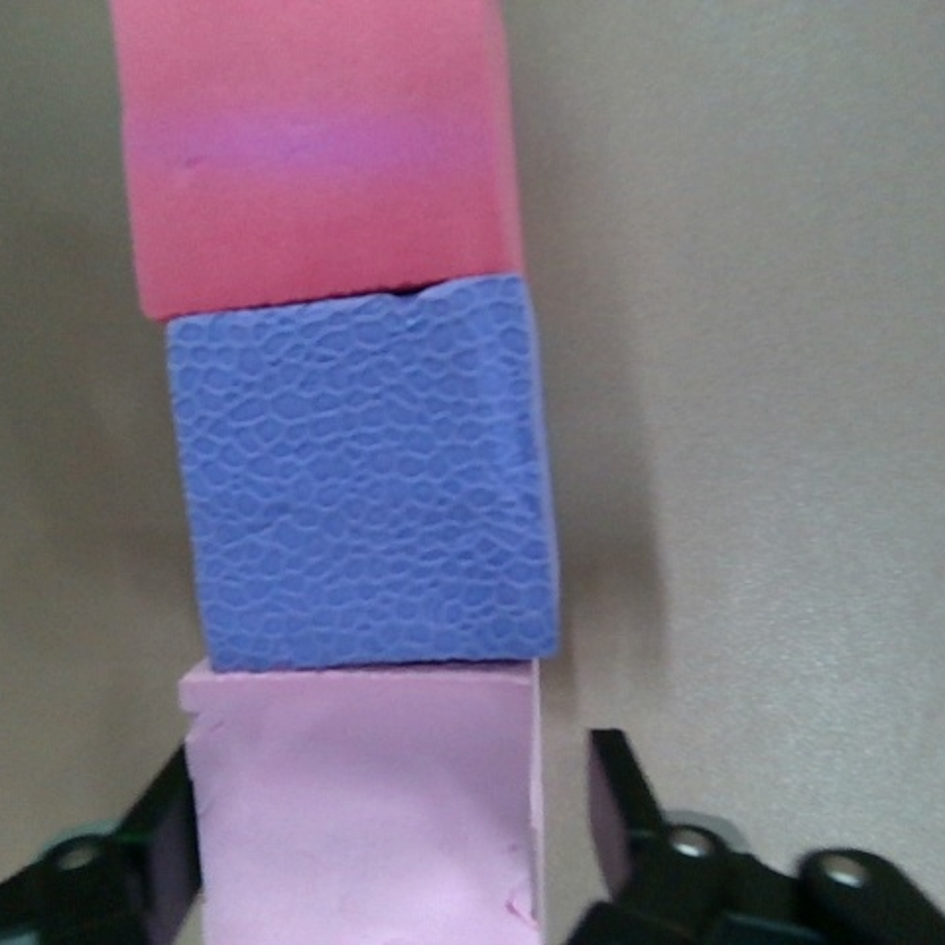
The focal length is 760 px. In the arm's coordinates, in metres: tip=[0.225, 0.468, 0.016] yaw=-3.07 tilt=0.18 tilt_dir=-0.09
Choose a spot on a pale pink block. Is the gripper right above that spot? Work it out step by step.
Pale pink block: pixel (363, 796)
Going straight down, the gripper lands at: (407, 752)
Gap right in the picture ≈ 0.002 m
Gap up in the picture ≈ 0.011 m (measured in the arm's xy plane; from this camera angle, the point appears below the landing spot)
Picture right, in the arm's axes = (cos(yaw), sin(yaw)) = (cos(-3.07), sin(-3.07)) = (-0.997, -0.072)
Picture up, in the arm's axes = (-sin(yaw), cos(yaw)) = (0.072, -0.997)
Move = gap right × picture right + gap up × picture up = 0.002 × (-0.997, -0.072) + 0.011 × (0.072, -0.997) = (-0.001, -0.011) m
New position = tip + move = (0.225, 0.468) + (-0.001, -0.011) = (0.224, 0.457) m
Distance to move = √((-0.001)² + (-0.011)²) = 0.011 m
Lined up (within 0.02 m)? 0.011 < 0.02, so yes
